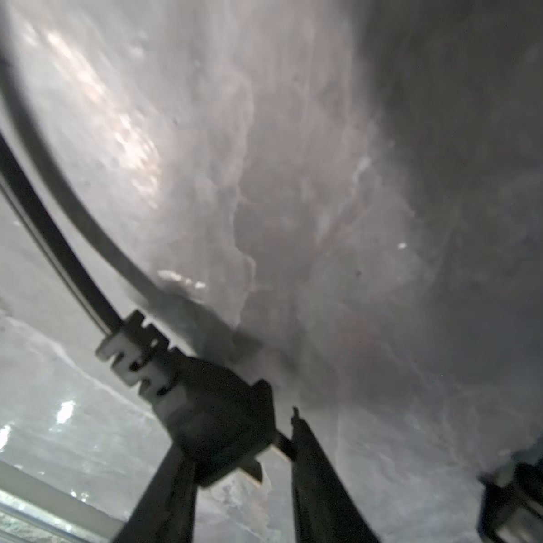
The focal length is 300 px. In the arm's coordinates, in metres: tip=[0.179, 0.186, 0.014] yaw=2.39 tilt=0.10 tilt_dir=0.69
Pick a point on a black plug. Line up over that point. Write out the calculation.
Black plug: at (521, 507)
Going straight down, the gripper lands at: (237, 409)
Error right in the picture ≈ 0.099 m
Error up in the picture ≈ -0.030 m
Picture right, in the arm's axes = (cos(yaw), sin(yaw)) = (cos(2.39), sin(2.39)) = (-0.731, 0.683)
Picture up, in the arm's axes = (-sin(yaw), cos(yaw)) = (-0.683, -0.731)
Move = error right × picture right + error up × picture up = 0.099 × (-0.731, 0.683) + (-0.030) × (-0.683, -0.731) = (-0.052, 0.090) m
New position = tip + move = (0.179, 0.186) + (-0.052, 0.090) = (0.127, 0.276) m
Distance to move = √((-0.052)² + 0.090²) = 0.104 m
Lined up already (within 0.02 m)? 0.104 ≥ 0.02, so no
